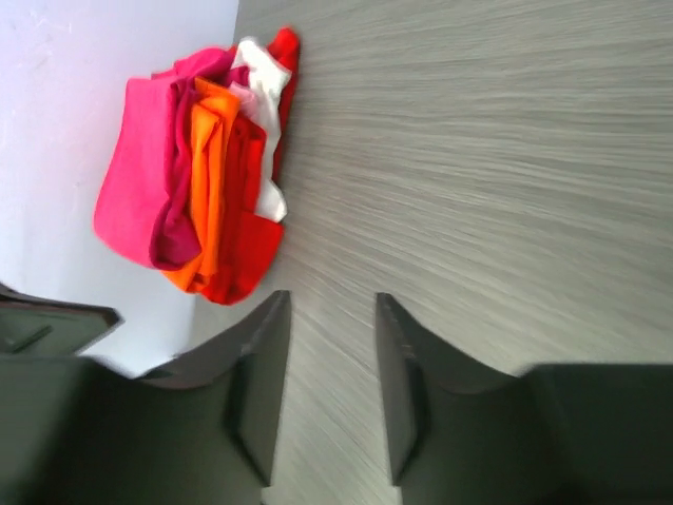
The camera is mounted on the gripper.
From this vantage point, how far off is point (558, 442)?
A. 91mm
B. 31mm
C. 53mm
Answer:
B
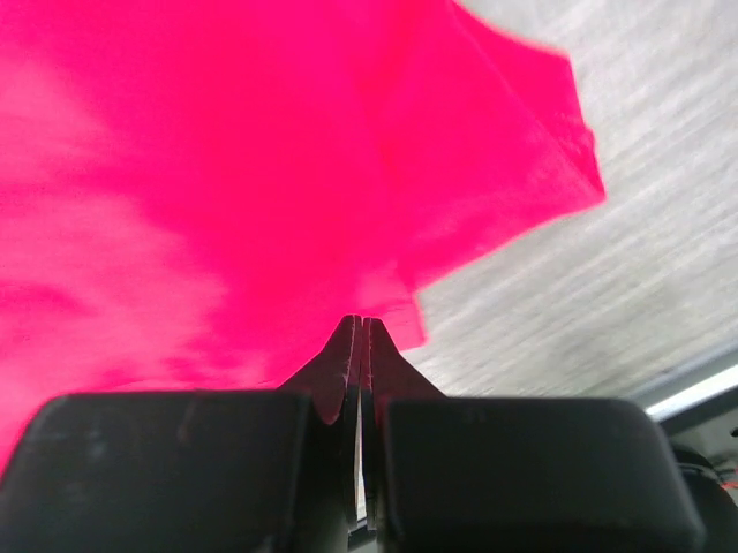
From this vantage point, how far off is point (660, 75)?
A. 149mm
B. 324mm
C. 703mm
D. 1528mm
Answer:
A
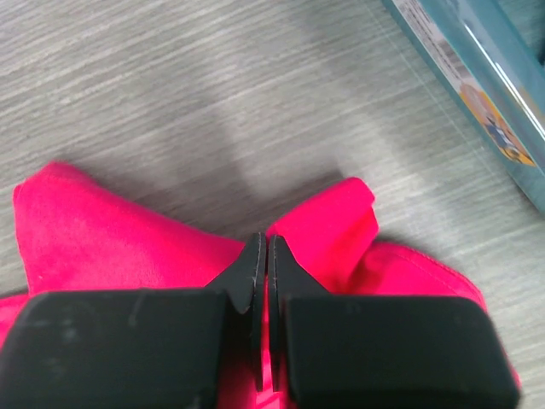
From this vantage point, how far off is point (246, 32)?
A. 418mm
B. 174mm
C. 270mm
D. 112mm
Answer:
B
